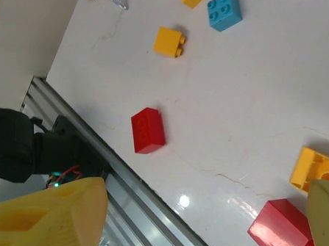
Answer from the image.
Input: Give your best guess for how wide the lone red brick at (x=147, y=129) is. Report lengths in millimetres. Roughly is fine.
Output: 39
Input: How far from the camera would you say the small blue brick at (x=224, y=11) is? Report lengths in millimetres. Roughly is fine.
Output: 307
